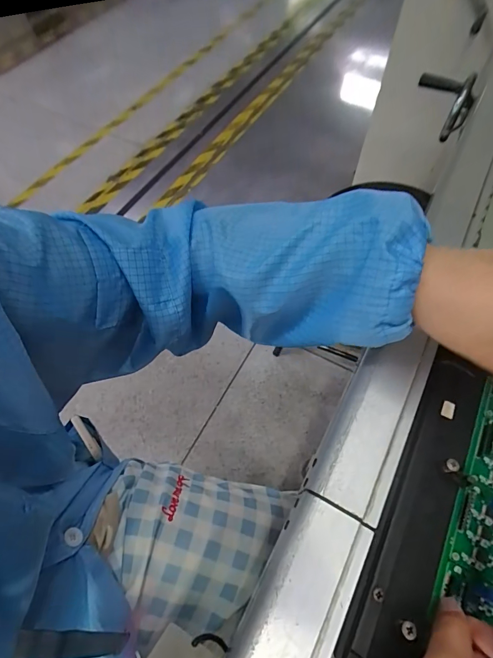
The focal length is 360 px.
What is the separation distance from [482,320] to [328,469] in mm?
133

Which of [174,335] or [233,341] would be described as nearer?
[174,335]

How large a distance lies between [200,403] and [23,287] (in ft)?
2.895

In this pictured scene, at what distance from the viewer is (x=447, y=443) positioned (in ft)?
0.839

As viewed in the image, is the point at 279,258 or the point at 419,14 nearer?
the point at 279,258

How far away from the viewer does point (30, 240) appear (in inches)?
8.65

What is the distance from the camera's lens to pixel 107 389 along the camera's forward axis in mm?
1062

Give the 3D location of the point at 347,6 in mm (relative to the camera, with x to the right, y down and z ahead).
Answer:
(557, -1780, 1987)

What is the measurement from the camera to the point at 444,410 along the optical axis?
0.870 feet

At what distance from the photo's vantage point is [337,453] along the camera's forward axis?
0.807ft

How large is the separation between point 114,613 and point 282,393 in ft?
2.452

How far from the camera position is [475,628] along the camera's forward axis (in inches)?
7.41

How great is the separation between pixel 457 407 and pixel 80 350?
287 mm

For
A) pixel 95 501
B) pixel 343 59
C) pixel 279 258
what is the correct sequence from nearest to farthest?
pixel 279 258, pixel 95 501, pixel 343 59

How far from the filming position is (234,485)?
20.48 inches

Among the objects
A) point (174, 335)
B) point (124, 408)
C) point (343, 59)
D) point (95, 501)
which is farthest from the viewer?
point (343, 59)

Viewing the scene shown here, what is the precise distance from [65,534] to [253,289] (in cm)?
33.6

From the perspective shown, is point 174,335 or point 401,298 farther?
point 174,335

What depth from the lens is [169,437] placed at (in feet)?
3.317

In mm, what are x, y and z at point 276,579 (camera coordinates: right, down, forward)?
(18, 149, 214)

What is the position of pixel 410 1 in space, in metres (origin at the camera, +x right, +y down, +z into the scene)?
(0.351, -0.699, 0.770)

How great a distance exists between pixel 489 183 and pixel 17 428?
1.555 ft

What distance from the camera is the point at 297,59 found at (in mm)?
2084
